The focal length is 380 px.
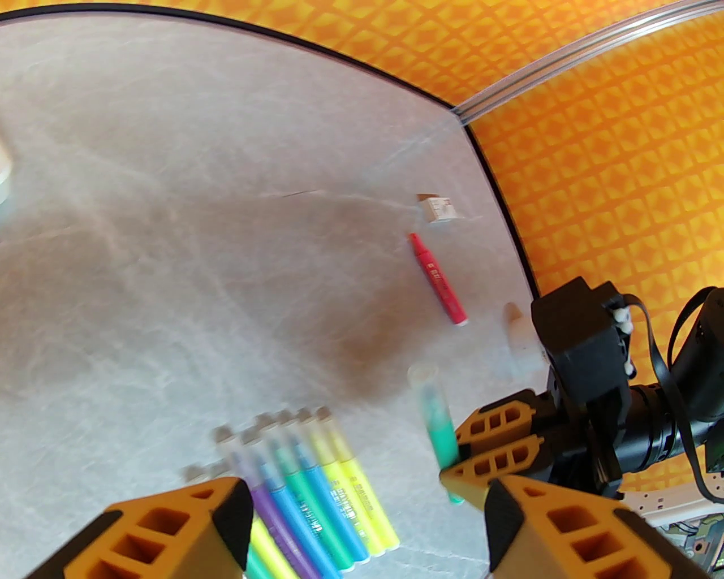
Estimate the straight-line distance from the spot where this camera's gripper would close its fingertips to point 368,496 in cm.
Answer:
20.6

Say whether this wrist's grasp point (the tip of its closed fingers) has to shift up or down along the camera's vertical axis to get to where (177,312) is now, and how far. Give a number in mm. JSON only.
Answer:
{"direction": "up", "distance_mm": 40}

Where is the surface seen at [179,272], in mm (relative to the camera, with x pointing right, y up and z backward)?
(-122, 22, -235)

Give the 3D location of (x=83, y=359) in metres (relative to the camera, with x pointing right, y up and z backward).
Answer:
(-0.162, -0.032, -0.175)

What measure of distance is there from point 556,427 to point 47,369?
0.295m

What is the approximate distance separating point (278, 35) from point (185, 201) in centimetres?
31.5

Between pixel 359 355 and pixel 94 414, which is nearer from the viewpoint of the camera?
pixel 94 414

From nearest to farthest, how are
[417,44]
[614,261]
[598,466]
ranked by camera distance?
[598,466]
[417,44]
[614,261]

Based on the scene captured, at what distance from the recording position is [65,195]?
0.184 m

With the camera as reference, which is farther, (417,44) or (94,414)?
(417,44)

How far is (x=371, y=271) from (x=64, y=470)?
31.2 cm

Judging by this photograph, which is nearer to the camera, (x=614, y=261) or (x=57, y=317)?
(x=57, y=317)

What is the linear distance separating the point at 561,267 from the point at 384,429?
565 mm

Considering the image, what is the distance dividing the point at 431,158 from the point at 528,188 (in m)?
0.290

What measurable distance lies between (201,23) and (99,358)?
37.5 cm

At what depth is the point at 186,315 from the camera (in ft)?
0.759

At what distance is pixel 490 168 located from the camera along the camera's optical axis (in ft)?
2.445

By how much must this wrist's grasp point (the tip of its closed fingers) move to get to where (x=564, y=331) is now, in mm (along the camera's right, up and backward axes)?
(93, 34, -54)

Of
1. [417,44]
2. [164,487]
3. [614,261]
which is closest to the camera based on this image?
[164,487]

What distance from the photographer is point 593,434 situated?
0.578 feet

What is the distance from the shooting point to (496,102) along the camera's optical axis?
0.692 metres

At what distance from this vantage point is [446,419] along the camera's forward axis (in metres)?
0.192

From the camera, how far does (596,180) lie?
23.70 inches

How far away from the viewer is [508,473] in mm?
182

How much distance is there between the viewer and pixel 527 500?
2.80 inches

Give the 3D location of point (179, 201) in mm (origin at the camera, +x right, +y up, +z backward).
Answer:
(-132, 76, -248)

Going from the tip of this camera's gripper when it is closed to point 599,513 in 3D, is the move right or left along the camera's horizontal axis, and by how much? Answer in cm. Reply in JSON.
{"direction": "right", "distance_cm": 5.7}
